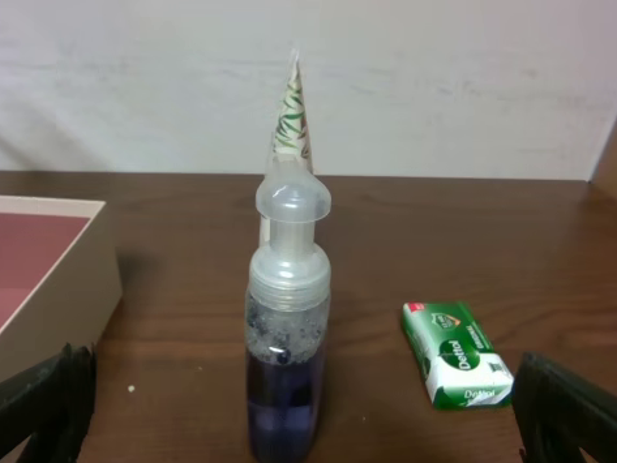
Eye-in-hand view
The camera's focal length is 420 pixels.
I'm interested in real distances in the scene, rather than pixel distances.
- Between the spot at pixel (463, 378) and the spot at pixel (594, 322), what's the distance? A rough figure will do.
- 18 centimeters
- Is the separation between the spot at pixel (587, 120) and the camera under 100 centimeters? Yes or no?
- yes
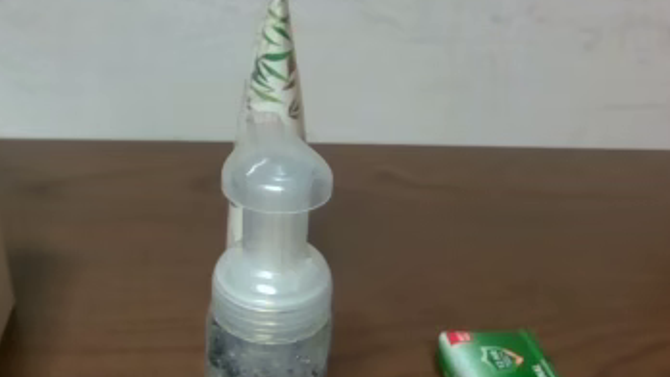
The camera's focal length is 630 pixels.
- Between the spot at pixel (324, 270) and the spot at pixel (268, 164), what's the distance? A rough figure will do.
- 4 centimeters
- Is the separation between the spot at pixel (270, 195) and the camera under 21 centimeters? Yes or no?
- yes
